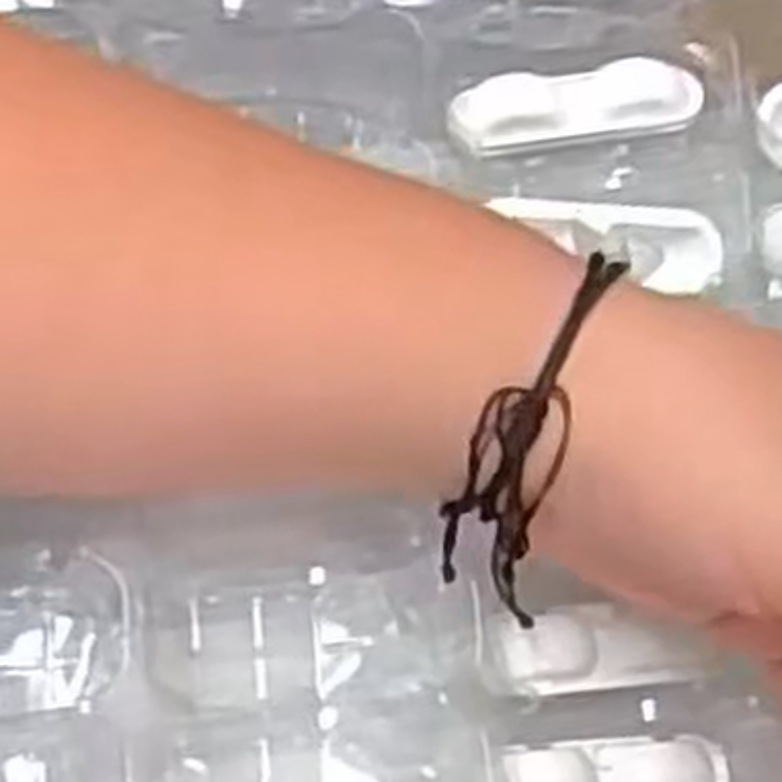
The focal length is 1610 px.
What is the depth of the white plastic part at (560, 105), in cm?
39.6
